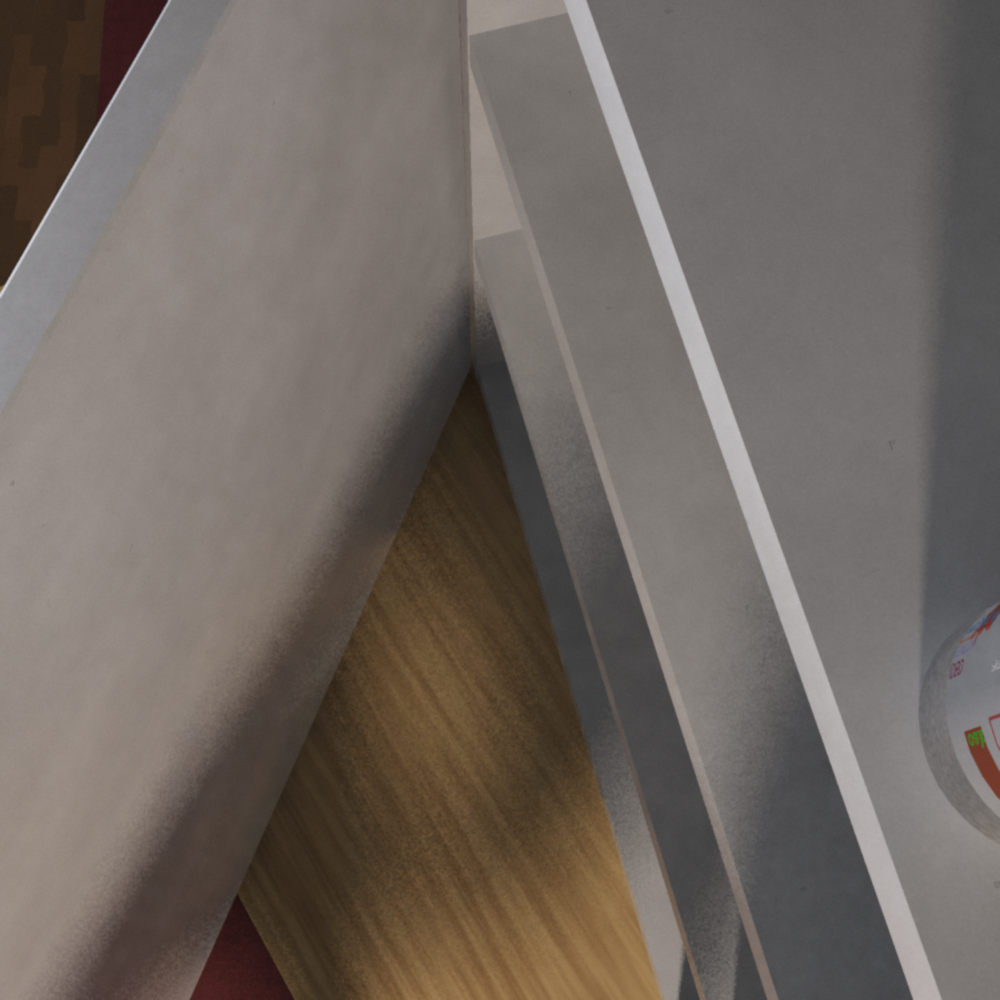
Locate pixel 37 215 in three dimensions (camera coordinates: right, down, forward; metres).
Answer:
(-0.576, -0.354, 1.594)

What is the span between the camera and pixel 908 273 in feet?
0.860

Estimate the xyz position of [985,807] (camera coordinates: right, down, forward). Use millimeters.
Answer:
(83, 52, 218)

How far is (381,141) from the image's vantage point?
421 mm

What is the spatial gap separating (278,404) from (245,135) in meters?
0.122

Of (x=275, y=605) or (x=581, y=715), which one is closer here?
(x=275, y=605)

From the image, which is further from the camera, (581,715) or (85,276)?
(581,715)

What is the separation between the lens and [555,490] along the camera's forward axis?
1.833 feet

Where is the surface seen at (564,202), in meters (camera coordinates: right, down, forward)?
(0.022, -0.101, 0.434)

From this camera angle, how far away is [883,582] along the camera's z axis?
0.796 feet

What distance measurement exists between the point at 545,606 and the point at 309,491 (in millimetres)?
240

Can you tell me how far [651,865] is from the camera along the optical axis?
2.148 ft

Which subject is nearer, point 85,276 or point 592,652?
point 85,276

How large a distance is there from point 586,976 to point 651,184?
1.626ft

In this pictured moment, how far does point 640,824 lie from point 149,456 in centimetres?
40.9

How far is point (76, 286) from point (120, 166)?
2.8 centimetres

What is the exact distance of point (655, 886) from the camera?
65.2 cm

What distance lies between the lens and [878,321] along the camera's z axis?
259 millimetres

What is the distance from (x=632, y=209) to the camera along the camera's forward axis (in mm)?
433

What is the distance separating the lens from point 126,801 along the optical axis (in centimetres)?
42.2

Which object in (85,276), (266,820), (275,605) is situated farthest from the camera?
(266,820)

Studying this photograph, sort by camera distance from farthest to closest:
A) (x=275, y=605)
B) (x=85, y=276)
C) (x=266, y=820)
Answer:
(x=266, y=820) → (x=275, y=605) → (x=85, y=276)

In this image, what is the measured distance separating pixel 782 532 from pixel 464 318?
449 mm
